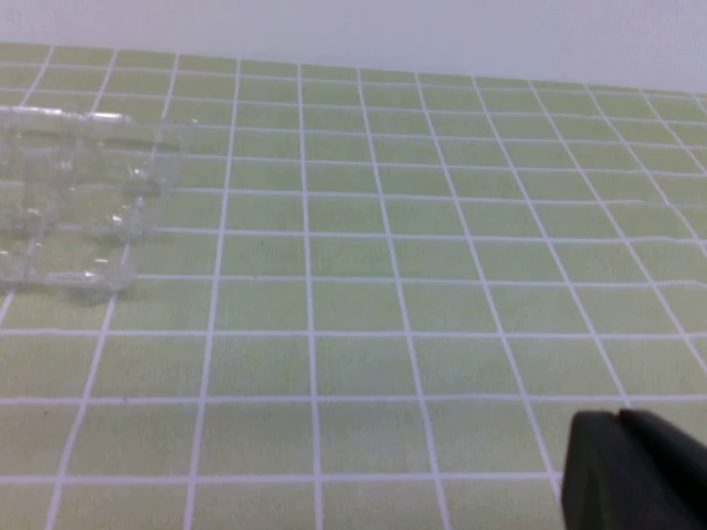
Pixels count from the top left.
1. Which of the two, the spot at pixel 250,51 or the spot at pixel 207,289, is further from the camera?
spot at pixel 250,51
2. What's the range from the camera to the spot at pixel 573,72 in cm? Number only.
56.2
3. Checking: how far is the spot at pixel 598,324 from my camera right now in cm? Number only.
34.8
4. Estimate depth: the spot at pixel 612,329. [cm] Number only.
34.6
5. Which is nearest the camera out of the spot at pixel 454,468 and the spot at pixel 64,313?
spot at pixel 454,468
